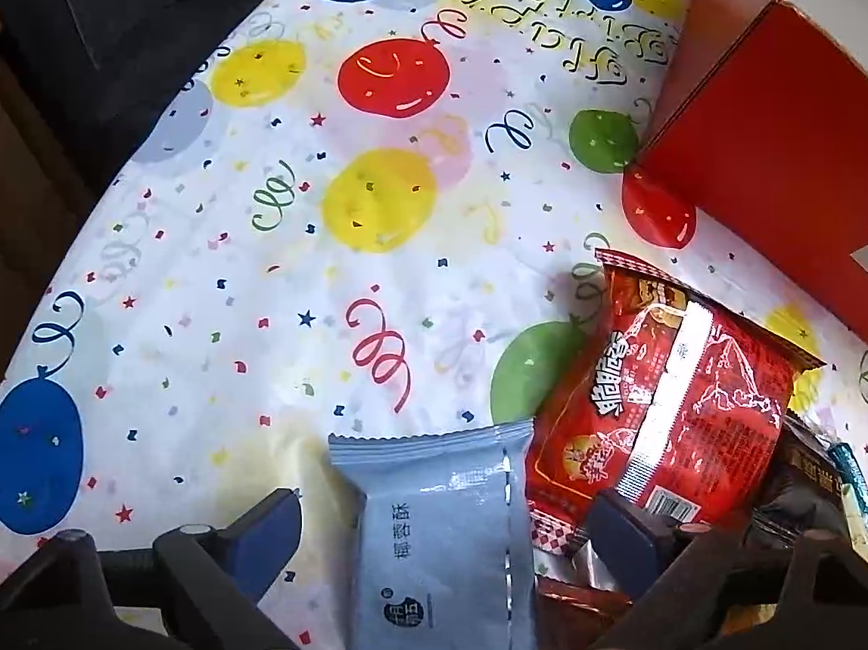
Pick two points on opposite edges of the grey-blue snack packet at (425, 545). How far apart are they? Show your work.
Physical size ≈ 5.1 cm
Edge pixels: (358, 551), (530, 537)
Apparent size = √((530 − 358)² + (551 − 537)²) = 173 px
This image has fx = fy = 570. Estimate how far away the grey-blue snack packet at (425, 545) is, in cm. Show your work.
Depth = focal length × physical size ÷ apparent size = 570 × 5.1 ÷ 173 = 16.8 cm
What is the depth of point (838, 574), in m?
0.076
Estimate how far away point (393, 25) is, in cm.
23.0
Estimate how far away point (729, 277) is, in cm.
23.0
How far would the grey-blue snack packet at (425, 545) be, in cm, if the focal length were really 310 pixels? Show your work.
Depth = focal length × physical size ÷ apparent size = 310 × 5.1 ÷ 173 = 9.1 cm
